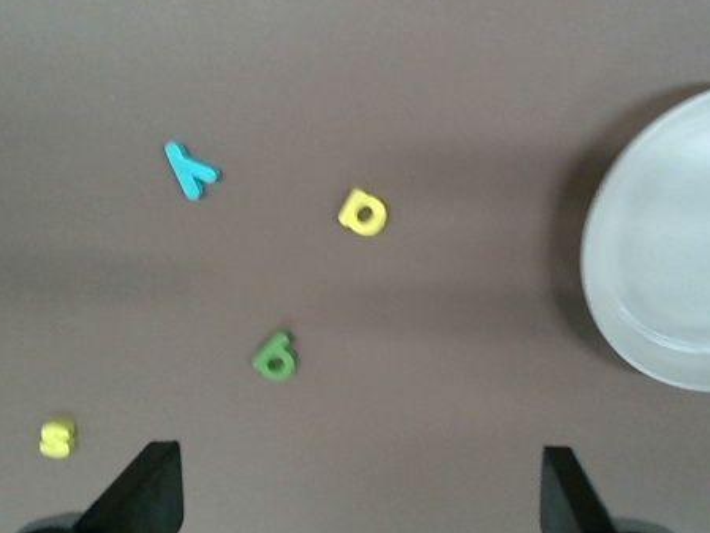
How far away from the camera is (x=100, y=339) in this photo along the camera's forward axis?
421 mm

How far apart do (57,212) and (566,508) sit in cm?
36.0

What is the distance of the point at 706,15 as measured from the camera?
32.6 centimetres

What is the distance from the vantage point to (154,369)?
1.403 feet

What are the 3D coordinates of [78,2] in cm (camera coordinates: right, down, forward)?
(-15.3, -14.7, 34.5)

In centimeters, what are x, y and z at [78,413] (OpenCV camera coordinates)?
(-19.0, 10.1, 44.3)

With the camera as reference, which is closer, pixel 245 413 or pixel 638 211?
pixel 638 211

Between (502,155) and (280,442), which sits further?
(280,442)

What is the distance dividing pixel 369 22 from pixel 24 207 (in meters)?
0.239

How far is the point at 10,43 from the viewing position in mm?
355

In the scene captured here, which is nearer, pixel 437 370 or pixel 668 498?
pixel 437 370

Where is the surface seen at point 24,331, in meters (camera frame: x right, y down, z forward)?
(-0.216, 0.042, 0.422)

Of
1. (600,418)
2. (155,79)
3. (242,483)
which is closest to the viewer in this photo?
(155,79)

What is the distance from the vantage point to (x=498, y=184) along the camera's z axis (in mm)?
368

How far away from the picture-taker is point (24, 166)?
38.1 cm

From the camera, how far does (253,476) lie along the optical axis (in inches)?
17.99

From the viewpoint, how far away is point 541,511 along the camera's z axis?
147mm

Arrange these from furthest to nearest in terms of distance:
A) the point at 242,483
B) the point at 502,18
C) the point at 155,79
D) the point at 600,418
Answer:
the point at 242,483 → the point at 600,418 → the point at 155,79 → the point at 502,18

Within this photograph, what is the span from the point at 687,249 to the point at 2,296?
0.440 metres

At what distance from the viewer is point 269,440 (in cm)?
44.5

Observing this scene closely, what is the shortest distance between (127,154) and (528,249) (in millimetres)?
253

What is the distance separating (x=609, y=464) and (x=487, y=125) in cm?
26.5

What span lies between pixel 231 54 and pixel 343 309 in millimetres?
171
